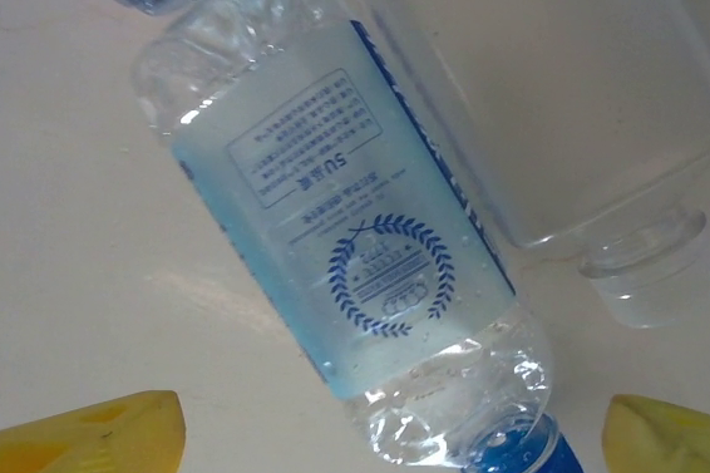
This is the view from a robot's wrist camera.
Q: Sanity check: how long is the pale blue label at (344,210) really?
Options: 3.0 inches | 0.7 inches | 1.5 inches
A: 3.0 inches
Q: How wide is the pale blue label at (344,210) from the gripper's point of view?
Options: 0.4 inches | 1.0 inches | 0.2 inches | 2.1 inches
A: 2.1 inches
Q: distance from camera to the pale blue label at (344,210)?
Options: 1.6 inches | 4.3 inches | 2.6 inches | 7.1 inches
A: 4.3 inches
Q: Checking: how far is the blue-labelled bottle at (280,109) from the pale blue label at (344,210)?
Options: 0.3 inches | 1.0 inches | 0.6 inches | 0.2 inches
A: 1.0 inches
